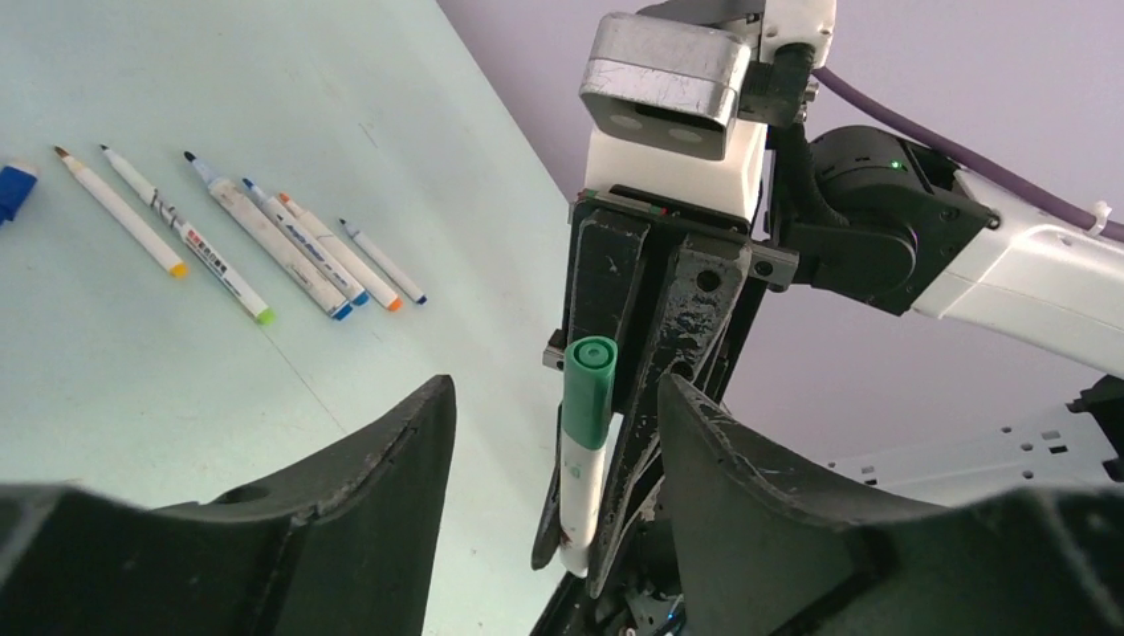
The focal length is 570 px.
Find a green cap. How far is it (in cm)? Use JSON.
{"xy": [591, 354], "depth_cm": 13.1}
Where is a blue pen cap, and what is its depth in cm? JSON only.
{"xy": [17, 172], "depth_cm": 27.9}
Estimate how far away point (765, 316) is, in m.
0.711
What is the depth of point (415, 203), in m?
0.498
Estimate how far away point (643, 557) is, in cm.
48.5
